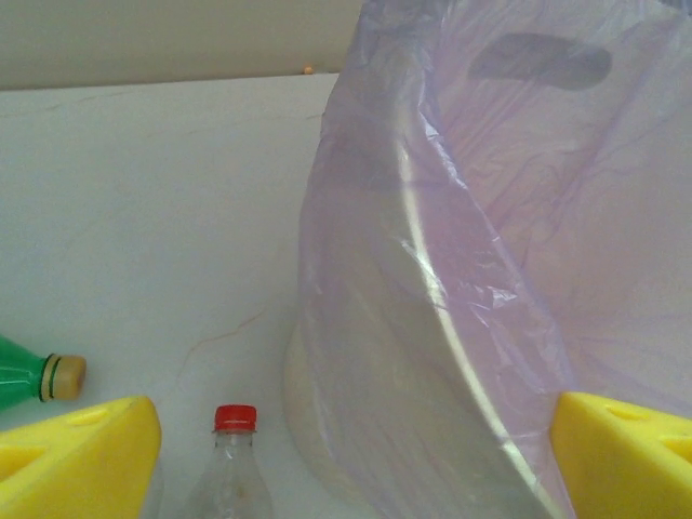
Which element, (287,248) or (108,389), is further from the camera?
(287,248)

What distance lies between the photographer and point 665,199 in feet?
0.84

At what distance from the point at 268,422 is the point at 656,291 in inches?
11.76

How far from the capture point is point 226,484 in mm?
290

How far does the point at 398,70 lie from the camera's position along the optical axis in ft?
0.37

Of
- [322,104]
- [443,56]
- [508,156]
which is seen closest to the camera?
[443,56]

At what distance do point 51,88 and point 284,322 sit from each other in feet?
1.14

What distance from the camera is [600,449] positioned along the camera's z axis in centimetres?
7.6

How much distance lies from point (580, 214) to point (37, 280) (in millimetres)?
420

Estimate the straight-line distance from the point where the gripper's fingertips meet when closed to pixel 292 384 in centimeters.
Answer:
27.9

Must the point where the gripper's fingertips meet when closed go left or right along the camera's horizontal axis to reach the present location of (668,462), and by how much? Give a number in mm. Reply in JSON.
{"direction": "right", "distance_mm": 46}

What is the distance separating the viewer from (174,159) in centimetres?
42.4

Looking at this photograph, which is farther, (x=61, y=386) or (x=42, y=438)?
(x=61, y=386)

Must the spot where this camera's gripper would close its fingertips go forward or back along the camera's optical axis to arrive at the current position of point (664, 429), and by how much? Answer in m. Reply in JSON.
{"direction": "back", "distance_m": 0.022}

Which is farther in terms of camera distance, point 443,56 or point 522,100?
point 522,100

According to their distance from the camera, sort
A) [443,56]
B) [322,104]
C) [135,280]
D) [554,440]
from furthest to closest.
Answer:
[322,104]
[135,280]
[443,56]
[554,440]

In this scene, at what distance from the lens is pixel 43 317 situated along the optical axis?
0.33m

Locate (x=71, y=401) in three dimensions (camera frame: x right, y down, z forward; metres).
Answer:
(-0.205, 0.106, 0.313)

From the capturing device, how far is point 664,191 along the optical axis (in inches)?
9.97

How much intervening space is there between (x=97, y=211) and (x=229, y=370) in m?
0.19

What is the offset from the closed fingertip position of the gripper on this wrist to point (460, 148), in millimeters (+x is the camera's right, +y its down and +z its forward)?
(69, -103, 170)

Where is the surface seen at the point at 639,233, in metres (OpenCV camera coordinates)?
(0.191, -0.017, 0.274)

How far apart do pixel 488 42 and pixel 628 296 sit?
0.21 m

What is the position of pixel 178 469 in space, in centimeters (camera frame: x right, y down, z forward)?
(-12.4, 15.6, 31.1)

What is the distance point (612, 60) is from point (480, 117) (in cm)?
6.9

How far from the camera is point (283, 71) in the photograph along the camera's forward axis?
1.791ft

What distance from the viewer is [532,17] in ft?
0.64
